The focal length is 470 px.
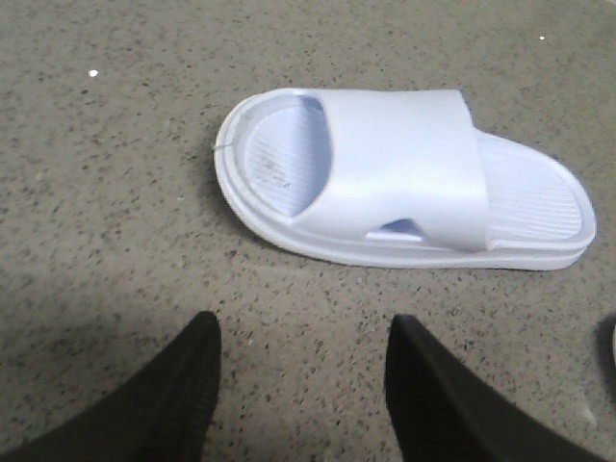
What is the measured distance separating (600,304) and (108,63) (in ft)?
1.074

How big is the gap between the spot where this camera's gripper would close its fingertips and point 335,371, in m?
0.111

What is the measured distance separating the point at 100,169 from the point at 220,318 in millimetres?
88

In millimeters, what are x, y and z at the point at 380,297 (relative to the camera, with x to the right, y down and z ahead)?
(37, 45, 247)

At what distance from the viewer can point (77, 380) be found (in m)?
0.178

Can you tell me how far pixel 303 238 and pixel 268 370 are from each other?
0.060 meters

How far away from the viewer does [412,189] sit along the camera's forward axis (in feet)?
0.730

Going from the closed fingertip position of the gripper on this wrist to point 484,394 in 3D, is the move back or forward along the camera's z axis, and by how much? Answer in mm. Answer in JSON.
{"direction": "back", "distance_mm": 36}

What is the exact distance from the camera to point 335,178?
0.709ft

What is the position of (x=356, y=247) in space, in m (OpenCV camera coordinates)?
(0.023, 0.017, 0.230)

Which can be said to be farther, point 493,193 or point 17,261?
point 493,193

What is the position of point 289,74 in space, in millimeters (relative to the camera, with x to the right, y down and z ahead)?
(-12, -86, 296)

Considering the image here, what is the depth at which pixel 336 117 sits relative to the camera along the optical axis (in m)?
0.232

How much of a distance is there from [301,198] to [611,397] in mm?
219

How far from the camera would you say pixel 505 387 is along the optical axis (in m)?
0.251

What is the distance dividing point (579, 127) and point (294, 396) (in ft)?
1.101

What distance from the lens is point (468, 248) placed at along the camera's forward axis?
243mm

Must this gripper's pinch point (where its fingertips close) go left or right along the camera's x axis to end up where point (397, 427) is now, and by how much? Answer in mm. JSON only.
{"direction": "right", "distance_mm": 20}

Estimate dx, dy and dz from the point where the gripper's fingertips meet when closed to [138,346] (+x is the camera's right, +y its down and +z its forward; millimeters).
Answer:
(-68, 21, 75)

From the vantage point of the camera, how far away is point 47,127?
21.9 cm

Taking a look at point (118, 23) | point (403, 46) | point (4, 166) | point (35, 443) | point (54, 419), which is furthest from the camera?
point (403, 46)

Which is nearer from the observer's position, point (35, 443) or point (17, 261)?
point (35, 443)

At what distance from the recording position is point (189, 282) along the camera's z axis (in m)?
0.211

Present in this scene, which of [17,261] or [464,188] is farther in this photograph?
[464,188]

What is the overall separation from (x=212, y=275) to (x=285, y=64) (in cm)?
14.9

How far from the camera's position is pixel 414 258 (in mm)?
250

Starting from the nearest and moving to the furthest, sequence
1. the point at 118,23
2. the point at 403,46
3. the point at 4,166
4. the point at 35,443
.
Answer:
the point at 35,443 → the point at 4,166 → the point at 118,23 → the point at 403,46
